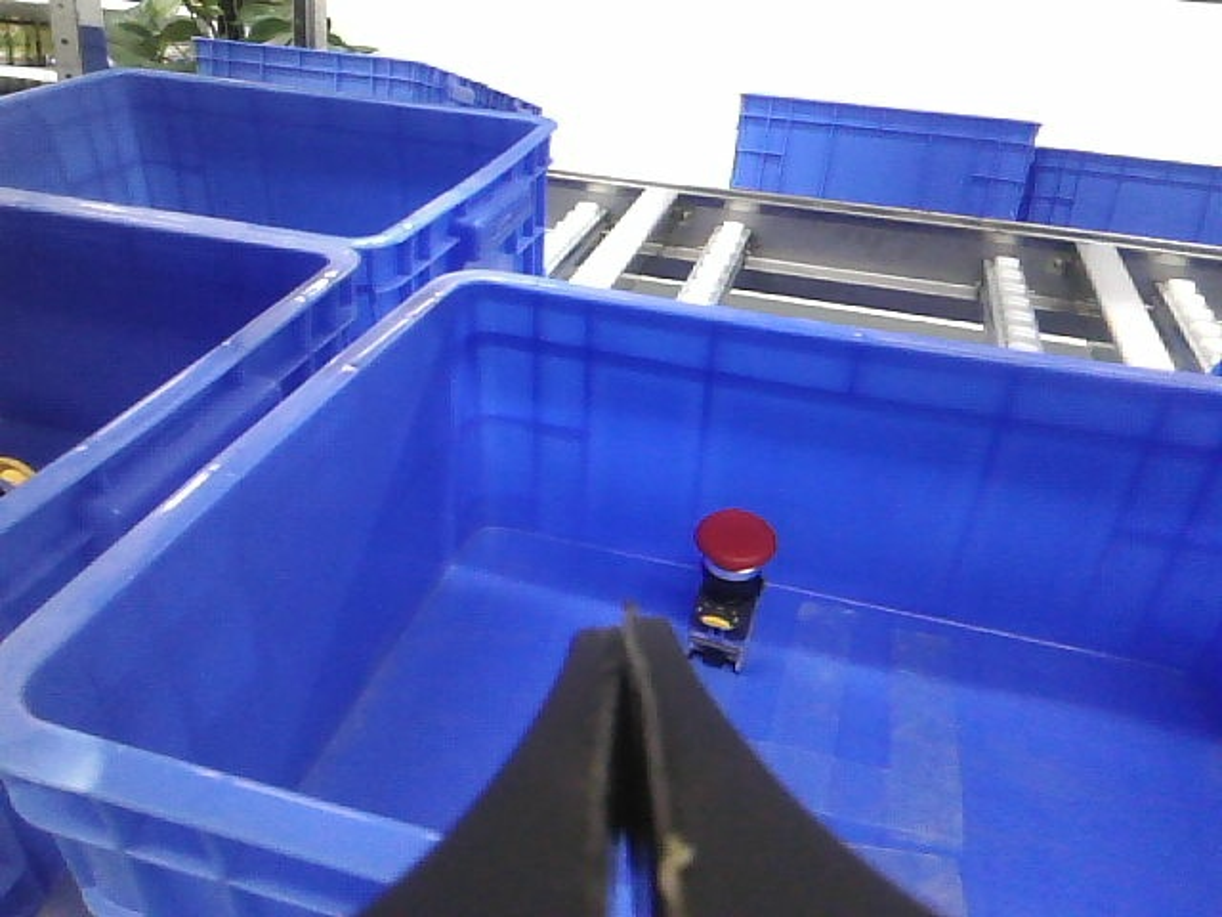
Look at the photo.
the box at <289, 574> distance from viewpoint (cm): 34.4
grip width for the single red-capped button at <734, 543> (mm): 37
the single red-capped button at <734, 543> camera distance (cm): 41.8
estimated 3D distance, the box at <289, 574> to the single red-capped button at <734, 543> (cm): 18.8
